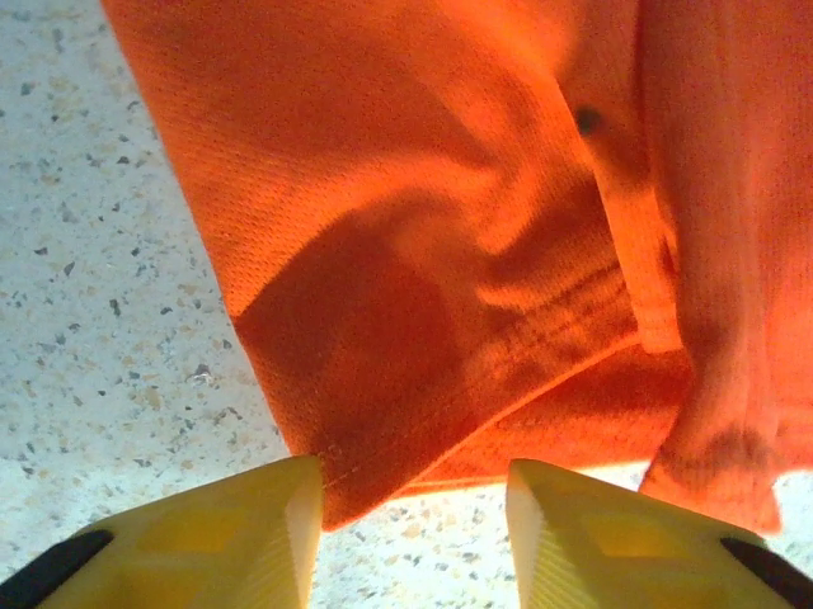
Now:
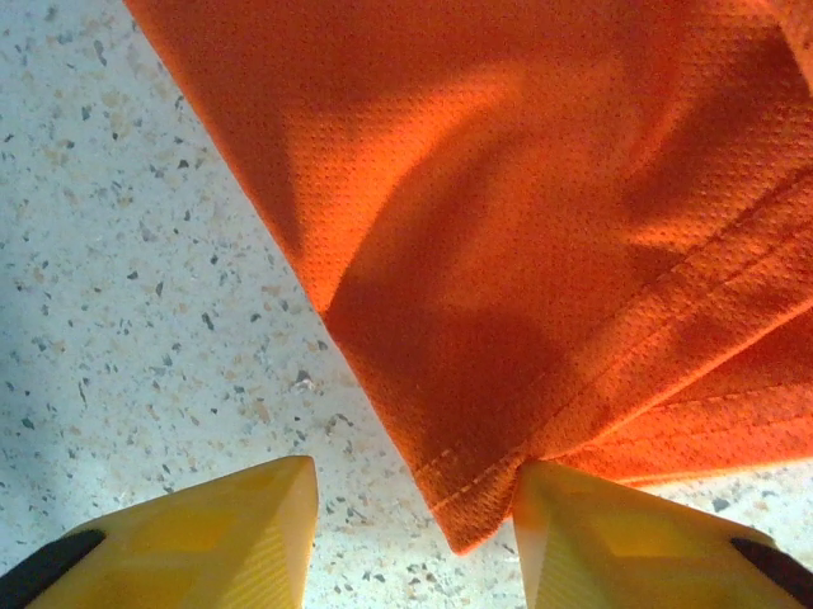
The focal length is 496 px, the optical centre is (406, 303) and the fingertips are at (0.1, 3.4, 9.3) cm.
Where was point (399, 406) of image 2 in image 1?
[296, 405]
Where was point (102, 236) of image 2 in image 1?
[14, 207]
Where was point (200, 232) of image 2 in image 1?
[126, 225]
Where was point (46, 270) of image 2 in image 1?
out of view
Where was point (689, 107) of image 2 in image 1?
[537, 213]
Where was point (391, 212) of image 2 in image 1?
[314, 244]
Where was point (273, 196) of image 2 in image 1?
[214, 210]
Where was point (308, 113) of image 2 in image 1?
[260, 150]
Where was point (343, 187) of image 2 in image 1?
[277, 215]
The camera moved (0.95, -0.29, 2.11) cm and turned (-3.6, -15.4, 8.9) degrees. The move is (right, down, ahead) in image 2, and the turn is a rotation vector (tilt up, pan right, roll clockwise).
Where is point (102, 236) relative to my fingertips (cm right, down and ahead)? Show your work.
Same point in image 1: (14, 207)
Lens distortion: small
Corrected for the turn = (14, 207) rotated by (3.6, 15.4, -8.9) degrees = (183, 235)
Shift in x = 183 − 102 = 81 px
Pixels from centre = 183 − 406 = -223 px
Depth = (focal length × move right − pixels from centre × move ahead) ÷ shift = (496 × 0.95 − (-223) × 2.11) ÷ 81 = (471.2 − (-470.53)) ÷ 81 = 941.73 ÷ 81 = 11.6 cm
Right of the camera = (x − centre x) × depth ÷ focal length = (102 − 406) × 11.6 ÷ 496 = -7.1 cm
Down from the camera = (y − centre y) × depth ÷ focal length = (236 − 303) × 11.6 ÷ 496 = -1.6 cm
Offset = (right, down, depth) − fingertips = (-7.1, -1.6, 11.6) − (0.1, 3.4, 9.3) = (-7.2, -5.0, 2.3) cm
Would closing now pinch that exact spot? no
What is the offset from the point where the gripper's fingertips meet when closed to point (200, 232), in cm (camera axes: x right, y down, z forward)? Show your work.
Same point in image 1: (126, 225)
Lens distortion: small
Corrected for the turn = (126, 225) rotated by (3.6, 15.4, -8.9) degrees = (270, 233)
Shift in x = 270 − 200 = 70 px
Pixels from centre = 270 − 406 = -136 px
Depth = (focal length × move right − pixels from centre × move ahead) ÷ shift = (496 × 0.95 − (-136) × 2.11) ÷ 70 = (471.2 − (-286.96)) ÷ 70 = 758.16 ÷ 70 = 10.8 cm
Right of the camera = (x − centre x) × depth ÷ focal length = (200 − 406) × 10.8 ÷ 496 = -4.5 cm
Down from the camera = (y − centre y) × depth ÷ focal length = (232 − 303) × 10.8 ÷ 496 = -1.5 cm
Offset = (right, down, depth) − fingertips = (-4.5, -1.5, 10.8) − (0.1, 3.4, 9.3) = (-4.6, -4.9, 1.5) cm
Would closing now pinch that exact spot? no
